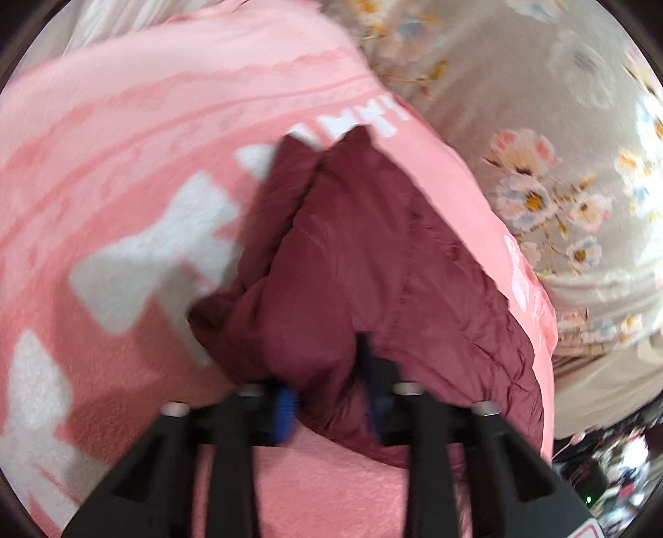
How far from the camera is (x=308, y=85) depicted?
0.297 metres

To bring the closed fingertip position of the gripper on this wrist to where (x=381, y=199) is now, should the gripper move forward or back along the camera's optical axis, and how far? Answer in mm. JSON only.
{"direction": "forward", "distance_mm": 40}

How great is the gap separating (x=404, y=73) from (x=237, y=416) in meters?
0.734

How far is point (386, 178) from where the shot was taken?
0.187 m

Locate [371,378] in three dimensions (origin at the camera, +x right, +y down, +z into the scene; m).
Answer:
(0.013, 0.035, 0.083)

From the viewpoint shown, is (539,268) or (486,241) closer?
(486,241)

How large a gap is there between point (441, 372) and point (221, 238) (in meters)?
0.172

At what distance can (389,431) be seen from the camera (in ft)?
0.212

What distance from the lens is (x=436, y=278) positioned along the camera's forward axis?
0.193 m

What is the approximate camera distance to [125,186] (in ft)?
0.343

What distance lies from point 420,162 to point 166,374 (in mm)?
510

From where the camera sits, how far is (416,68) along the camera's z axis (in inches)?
18.01

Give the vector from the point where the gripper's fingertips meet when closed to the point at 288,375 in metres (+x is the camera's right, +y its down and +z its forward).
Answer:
(-0.016, 0.001, -0.044)

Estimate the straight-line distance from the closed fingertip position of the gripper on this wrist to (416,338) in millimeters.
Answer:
63

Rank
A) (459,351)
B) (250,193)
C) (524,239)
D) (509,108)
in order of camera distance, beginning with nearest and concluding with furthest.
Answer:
(250,193), (459,351), (509,108), (524,239)

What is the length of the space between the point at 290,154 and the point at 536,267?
3.166 feet

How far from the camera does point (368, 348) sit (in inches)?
4.05

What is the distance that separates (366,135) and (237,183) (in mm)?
124

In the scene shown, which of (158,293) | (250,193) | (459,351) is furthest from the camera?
(459,351)

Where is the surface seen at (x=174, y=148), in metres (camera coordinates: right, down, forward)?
(-0.109, -0.088, 0.135)

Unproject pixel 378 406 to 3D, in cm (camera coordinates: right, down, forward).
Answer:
(1.4, 4.1, 7.2)

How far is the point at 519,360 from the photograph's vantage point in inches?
10.51

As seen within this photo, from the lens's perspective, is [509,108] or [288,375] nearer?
[288,375]

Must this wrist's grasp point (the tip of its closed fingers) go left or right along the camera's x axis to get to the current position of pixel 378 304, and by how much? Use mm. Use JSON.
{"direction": "right", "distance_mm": 26}

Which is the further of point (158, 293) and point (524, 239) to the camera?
point (524, 239)

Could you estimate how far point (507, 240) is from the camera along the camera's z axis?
0.689 metres
